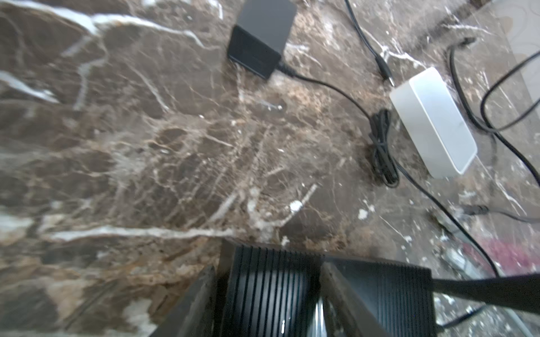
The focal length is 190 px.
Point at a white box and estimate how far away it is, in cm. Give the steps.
Position in the image: (432, 122)
Edges: (410, 78), (462, 174)
Size in the image = √((462 − 410)² + (174 − 78)²) = 109 px
Real size ≈ 10.4 cm
Depth = focal length × real size ÷ size in the image = 190 × 10.4 ÷ 109 = 18.1 cm
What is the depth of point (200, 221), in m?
0.106
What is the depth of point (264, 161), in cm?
12.9
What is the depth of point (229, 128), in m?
0.125
